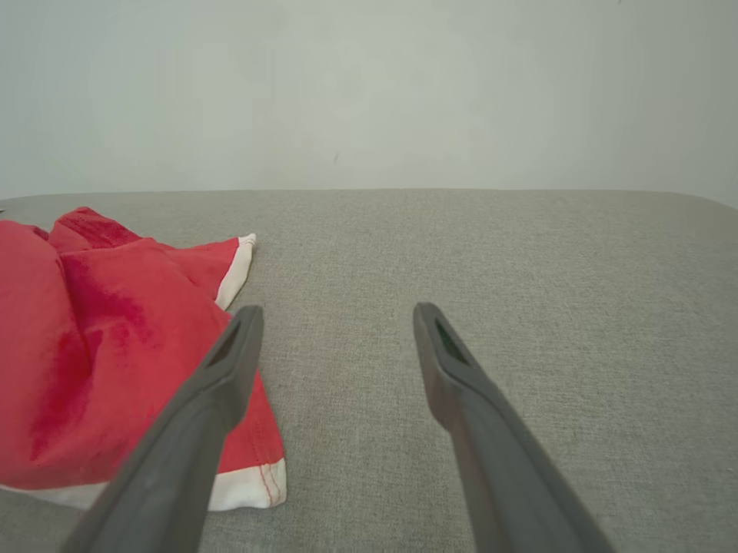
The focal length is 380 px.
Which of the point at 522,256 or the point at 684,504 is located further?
the point at 522,256

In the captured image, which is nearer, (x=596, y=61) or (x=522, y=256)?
(x=522, y=256)

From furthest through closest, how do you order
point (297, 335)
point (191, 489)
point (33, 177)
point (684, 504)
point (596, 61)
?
point (33, 177)
point (596, 61)
point (297, 335)
point (684, 504)
point (191, 489)

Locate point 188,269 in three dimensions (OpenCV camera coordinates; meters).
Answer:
(-0.120, -0.005, 0.247)

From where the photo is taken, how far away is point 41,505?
0.511 ft

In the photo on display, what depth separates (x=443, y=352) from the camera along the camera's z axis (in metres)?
0.092

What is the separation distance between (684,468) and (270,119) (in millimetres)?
621

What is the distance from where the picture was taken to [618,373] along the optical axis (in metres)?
0.205

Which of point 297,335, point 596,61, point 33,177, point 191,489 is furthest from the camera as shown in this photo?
point 33,177

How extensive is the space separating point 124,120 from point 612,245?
0.723 m

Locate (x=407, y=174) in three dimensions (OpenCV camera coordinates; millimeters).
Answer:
(62, -161, 614)

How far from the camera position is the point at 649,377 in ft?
0.665

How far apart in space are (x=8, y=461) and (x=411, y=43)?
1.937 ft

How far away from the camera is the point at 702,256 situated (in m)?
0.306

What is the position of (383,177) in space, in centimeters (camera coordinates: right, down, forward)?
(2.3, -16.0, 62.1)

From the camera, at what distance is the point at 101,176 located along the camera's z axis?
0.678 metres

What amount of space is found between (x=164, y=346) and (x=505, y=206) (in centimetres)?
34.1

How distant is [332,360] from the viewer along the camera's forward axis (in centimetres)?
21.8

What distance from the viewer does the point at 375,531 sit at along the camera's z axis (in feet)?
0.475

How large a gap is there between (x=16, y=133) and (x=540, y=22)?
0.876 metres

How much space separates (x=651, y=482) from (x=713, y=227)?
0.311 meters

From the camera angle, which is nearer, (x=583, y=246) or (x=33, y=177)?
(x=583, y=246)

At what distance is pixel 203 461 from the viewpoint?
6.9cm
